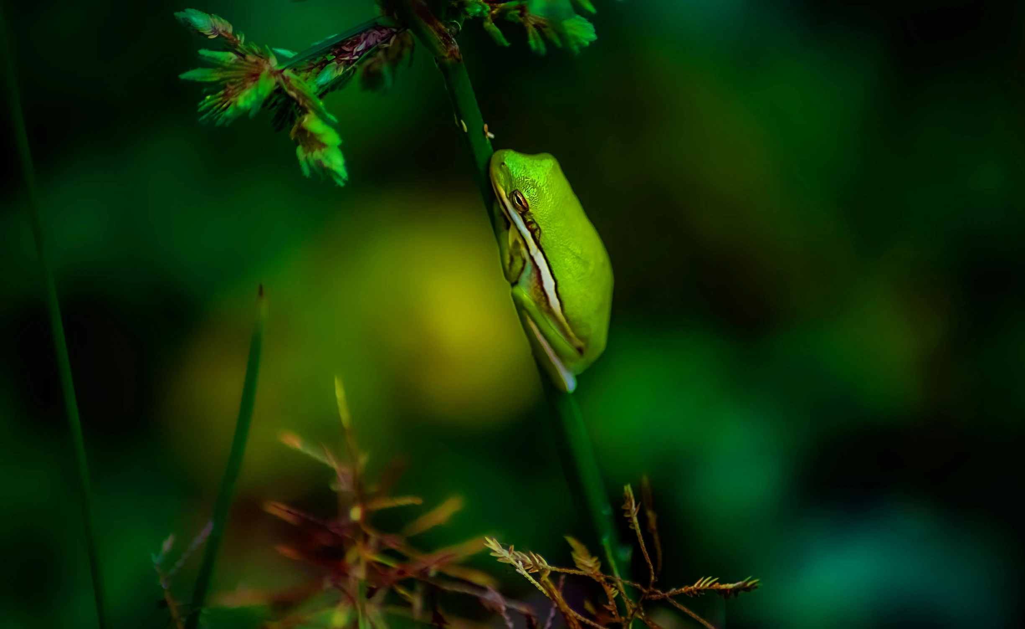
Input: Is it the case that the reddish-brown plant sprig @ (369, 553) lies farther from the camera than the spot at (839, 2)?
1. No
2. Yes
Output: 1. No
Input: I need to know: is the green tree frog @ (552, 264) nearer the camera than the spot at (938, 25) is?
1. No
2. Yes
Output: 2. Yes
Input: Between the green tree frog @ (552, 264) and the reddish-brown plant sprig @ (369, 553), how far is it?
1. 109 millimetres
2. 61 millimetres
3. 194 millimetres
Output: 2. 61 millimetres
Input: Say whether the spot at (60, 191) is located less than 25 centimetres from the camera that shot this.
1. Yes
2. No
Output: 1. Yes
